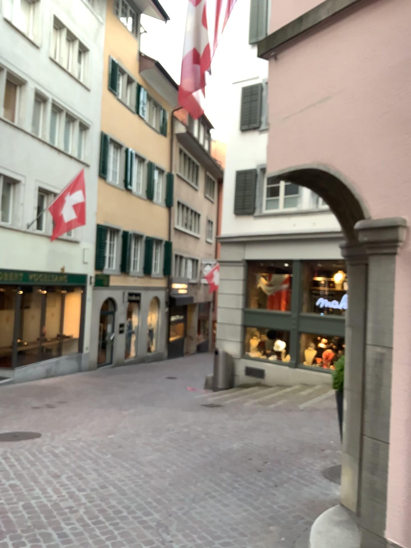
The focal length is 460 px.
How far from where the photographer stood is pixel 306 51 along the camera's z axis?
10.5 ft

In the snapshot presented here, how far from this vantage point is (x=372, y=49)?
8.98ft

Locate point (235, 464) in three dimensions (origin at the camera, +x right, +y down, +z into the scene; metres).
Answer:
(0.31, 2.07, 4.99)

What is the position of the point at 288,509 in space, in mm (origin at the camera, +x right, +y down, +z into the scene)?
(722, 2071, 4051)

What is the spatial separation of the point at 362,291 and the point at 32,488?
3462mm

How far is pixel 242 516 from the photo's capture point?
391 cm

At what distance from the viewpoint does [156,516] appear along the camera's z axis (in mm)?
3838

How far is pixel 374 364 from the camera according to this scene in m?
2.63

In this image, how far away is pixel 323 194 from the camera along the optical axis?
11.6 ft

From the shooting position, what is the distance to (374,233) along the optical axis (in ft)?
8.65

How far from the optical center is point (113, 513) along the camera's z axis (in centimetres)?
383

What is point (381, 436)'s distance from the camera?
253 centimetres

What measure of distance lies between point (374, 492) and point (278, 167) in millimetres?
2144

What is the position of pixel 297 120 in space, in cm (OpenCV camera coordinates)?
(64, -106, 323)

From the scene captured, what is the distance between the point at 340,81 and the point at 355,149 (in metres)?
0.49
